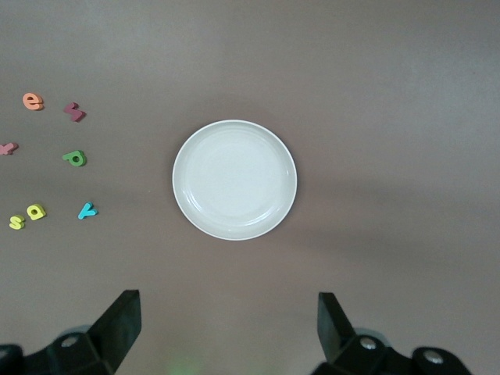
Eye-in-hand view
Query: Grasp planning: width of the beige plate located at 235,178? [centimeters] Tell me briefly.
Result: The breadth of the beige plate located at 235,178 is about 19.9 cm.
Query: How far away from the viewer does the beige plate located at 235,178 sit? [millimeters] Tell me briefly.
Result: The z-distance from the camera to the beige plate located at 235,178 is 501 mm.
